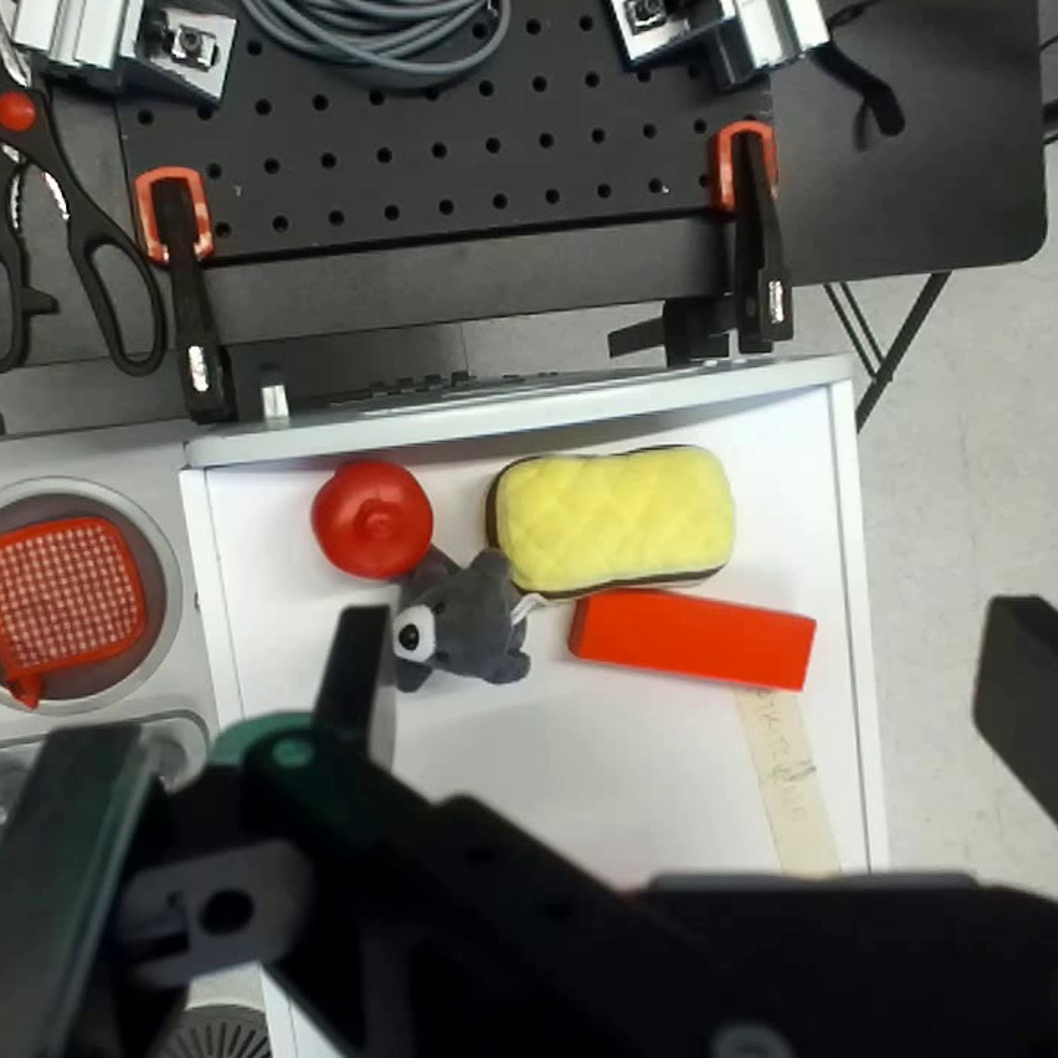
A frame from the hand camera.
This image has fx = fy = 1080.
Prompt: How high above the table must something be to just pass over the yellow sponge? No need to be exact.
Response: ~183 mm.

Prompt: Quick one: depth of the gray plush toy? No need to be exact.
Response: ~352 mm.

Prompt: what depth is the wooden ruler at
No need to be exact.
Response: ~433 mm.

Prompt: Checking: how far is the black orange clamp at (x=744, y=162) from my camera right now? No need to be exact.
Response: ~519 mm.

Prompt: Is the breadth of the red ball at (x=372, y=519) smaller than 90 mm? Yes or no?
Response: Yes.

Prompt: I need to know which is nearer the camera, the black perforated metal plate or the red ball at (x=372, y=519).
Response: The red ball.

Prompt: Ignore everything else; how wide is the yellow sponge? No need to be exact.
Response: ~44 mm.

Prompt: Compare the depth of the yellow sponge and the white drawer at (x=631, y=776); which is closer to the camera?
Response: The yellow sponge.

